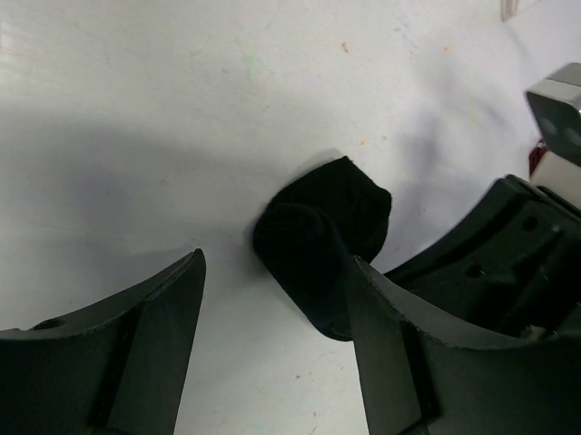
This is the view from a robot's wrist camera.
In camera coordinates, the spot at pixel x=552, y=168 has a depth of 7.4 in.
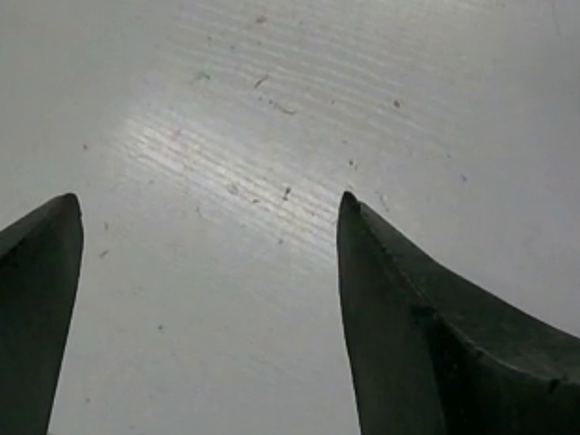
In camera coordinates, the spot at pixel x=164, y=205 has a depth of 14.1 in.
